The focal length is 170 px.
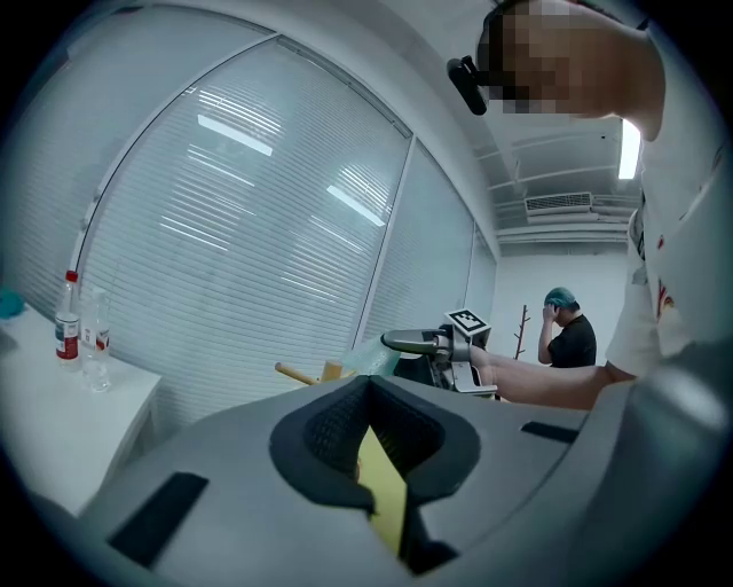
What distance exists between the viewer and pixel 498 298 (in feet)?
6.949

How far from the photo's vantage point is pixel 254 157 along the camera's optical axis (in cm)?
44.7

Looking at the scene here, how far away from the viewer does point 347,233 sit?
706mm

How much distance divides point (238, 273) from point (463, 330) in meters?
0.611

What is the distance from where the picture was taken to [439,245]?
3.708ft

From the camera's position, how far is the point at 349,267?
2.379ft

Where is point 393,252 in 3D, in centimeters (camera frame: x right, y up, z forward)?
(13.7, 20.4, 86.2)

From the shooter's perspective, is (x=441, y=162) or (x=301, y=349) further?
(x=441, y=162)

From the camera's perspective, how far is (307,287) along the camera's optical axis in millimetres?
620

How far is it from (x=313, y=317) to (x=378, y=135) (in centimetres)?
101.6

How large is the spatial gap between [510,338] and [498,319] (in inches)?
12.18

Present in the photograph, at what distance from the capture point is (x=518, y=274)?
80.21 inches

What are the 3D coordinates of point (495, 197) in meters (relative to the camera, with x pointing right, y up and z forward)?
(1.962, 1.448, 2.078)

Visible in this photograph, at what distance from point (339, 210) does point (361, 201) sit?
0.130m

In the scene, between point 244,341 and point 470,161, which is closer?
point 244,341

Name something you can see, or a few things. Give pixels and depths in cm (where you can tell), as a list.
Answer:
- cup [370,360]: 24.3 cm
- peg [301,375]

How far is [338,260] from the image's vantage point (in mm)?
691

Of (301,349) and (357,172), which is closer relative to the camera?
(301,349)
